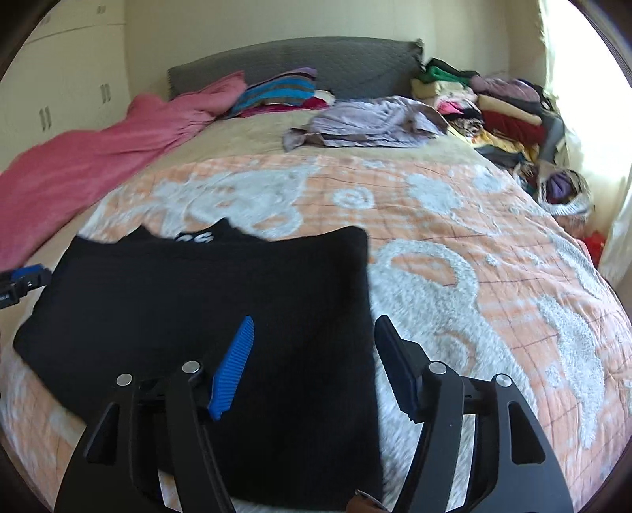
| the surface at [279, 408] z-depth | 4.7 in. |
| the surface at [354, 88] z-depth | 56.9 in. |
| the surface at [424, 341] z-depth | 6.4 in. |
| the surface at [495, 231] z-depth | 10.2 in. |
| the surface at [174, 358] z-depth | 5.7 in. |
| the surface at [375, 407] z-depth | 4.6 in. |
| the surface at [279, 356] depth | 5.7 in. |
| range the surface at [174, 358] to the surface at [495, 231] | 14.9 in. |
